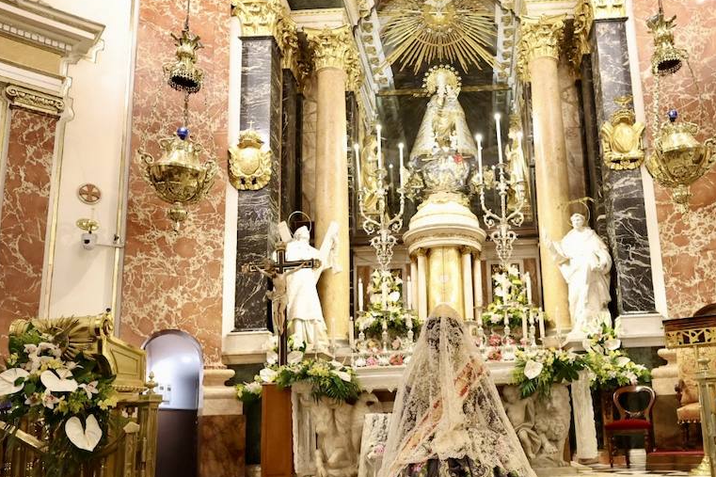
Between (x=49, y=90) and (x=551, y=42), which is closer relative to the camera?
(x=49, y=90)

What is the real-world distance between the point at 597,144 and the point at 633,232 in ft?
6.02

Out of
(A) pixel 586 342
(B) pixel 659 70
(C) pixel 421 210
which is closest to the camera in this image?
(A) pixel 586 342

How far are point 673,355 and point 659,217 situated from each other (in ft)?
6.14

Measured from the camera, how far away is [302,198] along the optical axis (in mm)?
11058

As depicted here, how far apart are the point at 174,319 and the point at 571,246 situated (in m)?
5.35

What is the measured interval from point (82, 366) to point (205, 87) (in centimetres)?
683

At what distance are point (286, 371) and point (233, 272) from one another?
3162 millimetres

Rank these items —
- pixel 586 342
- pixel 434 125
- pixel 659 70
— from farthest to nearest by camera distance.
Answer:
pixel 434 125, pixel 659 70, pixel 586 342

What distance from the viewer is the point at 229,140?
9.83 m

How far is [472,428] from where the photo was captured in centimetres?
241

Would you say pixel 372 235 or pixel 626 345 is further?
pixel 372 235

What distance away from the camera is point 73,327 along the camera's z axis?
208 inches

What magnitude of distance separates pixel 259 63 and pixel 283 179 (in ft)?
5.59

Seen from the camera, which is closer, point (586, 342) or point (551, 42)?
point (586, 342)

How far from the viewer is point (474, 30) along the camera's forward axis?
1533cm

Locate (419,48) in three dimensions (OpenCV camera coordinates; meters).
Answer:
(1.54, -4.47, 15.94)

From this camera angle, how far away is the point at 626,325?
26.1 ft

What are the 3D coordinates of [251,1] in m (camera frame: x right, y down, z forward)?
(-1.51, -3.51, 10.58)

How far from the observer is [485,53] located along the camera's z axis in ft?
50.3

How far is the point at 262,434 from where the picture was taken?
6545 millimetres

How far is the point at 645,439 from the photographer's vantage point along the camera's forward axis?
23.4 feet

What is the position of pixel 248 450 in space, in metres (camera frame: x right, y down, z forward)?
(-1.39, 2.76, 8.45)
